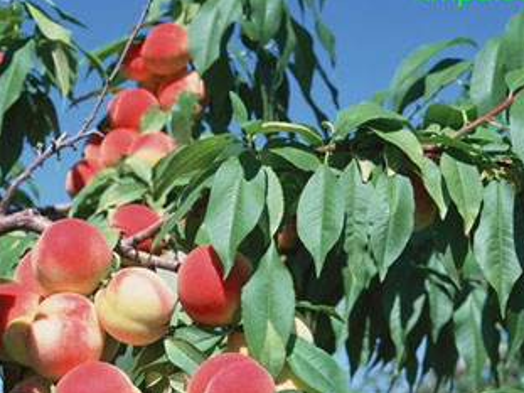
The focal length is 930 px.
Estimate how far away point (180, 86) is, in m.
2.092
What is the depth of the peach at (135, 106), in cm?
208.6
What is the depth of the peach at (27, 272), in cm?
127.1
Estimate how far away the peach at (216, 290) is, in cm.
109.4
